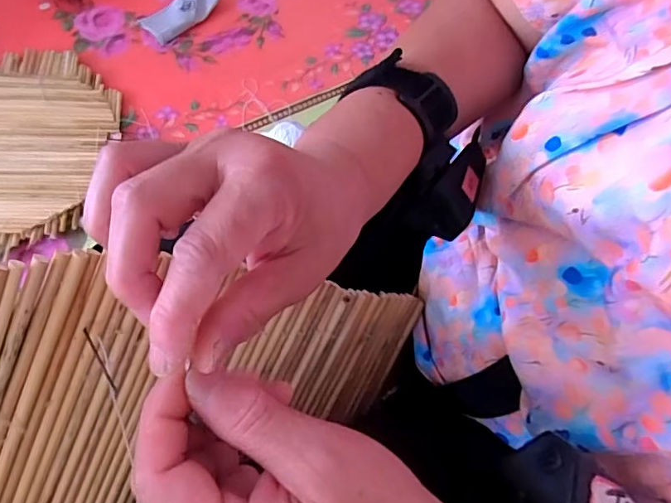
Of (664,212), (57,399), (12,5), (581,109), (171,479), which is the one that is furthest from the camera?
(12,5)

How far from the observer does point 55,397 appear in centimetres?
23.5

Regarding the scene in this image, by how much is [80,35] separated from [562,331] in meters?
0.987

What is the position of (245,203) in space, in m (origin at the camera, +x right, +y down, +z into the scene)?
(-0.032, -0.017, 0.169)

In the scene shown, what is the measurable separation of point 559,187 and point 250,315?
0.542ft

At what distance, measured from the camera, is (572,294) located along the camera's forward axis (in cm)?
29.2

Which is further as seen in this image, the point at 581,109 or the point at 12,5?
the point at 12,5

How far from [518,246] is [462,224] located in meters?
0.047

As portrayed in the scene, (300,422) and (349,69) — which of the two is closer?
(300,422)

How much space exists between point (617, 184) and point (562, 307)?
8.7cm

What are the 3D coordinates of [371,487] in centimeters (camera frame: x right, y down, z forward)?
(1.0, 7.7, 18.0)

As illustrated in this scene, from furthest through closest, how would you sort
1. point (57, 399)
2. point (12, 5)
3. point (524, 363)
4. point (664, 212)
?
1. point (12, 5)
2. point (524, 363)
3. point (57, 399)
4. point (664, 212)

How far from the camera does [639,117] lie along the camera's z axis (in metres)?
0.231

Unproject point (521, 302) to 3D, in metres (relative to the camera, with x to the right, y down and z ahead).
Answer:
(0.106, 0.028, 0.319)

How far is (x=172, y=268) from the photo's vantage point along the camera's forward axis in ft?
0.531

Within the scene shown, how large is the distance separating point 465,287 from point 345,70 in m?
0.686

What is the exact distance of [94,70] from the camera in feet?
2.752

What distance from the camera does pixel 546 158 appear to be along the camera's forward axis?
0.266m

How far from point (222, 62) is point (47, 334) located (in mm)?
797

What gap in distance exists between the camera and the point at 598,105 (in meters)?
0.253

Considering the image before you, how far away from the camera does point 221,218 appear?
166 mm

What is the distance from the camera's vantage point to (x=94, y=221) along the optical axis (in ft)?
0.549

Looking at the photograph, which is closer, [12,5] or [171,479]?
[171,479]
